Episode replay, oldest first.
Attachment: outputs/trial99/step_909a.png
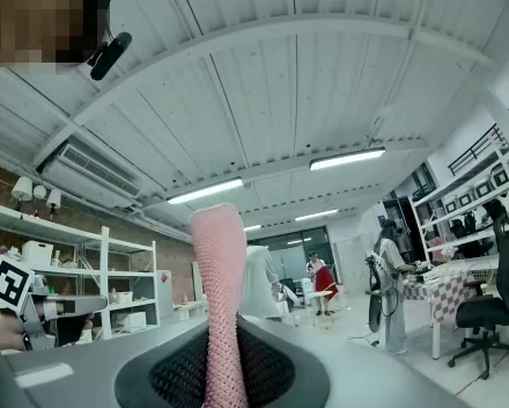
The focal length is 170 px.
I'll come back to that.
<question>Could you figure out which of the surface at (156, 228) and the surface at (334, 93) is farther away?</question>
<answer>The surface at (156, 228) is the farther one.</answer>
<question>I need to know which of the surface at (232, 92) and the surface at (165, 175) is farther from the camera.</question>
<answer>Probably the surface at (165, 175).</answer>
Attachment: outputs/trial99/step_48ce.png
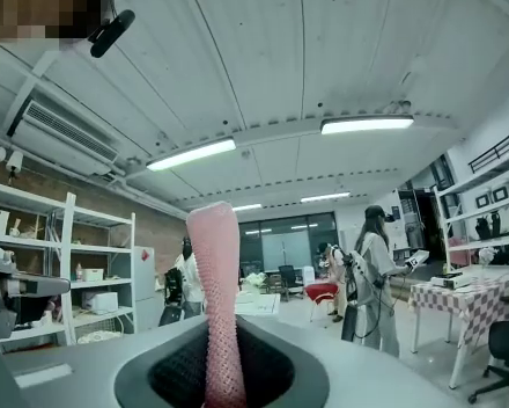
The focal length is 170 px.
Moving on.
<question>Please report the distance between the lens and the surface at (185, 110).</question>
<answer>That's 181 centimeters.</answer>
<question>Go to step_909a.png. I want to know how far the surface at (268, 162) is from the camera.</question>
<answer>It's about 281 centimeters away.</answer>
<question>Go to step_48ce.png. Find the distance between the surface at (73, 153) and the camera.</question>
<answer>Depth: 144 centimeters.</answer>
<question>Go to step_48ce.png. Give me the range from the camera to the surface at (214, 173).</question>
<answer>331 centimeters, roughly.</answer>
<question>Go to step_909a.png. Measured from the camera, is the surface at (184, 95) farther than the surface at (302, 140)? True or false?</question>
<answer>false</answer>
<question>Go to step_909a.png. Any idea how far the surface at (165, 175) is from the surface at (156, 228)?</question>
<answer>About 148 centimeters apart.</answer>
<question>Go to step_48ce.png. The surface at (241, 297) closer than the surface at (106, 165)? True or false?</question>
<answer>true</answer>
